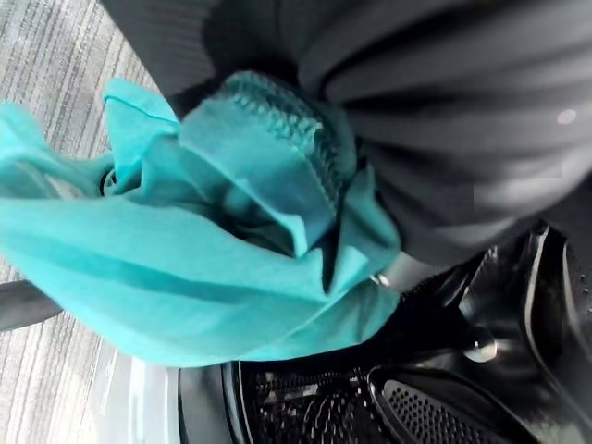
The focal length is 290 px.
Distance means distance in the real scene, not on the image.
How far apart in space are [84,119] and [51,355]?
1.169 ft

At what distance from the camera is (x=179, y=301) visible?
0.081 m

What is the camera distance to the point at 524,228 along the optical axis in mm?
78

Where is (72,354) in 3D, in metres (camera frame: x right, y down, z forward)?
(-0.361, 0.182, 0.451)

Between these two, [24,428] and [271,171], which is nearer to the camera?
[271,171]

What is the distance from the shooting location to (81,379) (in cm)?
47.0

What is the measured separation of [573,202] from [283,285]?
7.2 centimetres

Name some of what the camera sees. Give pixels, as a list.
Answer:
- cloth (185, 258)
- dark drum (371, 407)

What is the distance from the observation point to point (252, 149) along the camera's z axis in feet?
0.225

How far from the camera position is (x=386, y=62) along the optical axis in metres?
0.055

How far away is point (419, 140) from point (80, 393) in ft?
2.073

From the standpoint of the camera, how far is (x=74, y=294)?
0.078 meters

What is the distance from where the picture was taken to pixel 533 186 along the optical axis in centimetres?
6.4

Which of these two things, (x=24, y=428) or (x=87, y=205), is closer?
(x=87, y=205)

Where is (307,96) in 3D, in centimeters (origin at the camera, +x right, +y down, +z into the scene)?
(0.1, -3.4, 6.9)

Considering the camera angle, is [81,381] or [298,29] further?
[81,381]

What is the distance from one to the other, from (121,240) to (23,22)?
1.542 feet

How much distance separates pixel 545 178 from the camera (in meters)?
0.063
